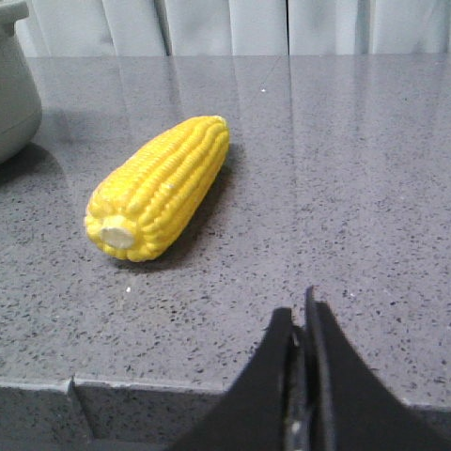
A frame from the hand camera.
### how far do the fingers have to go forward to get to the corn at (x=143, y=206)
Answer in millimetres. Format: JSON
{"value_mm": 128}

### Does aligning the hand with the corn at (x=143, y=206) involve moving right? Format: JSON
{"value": false}

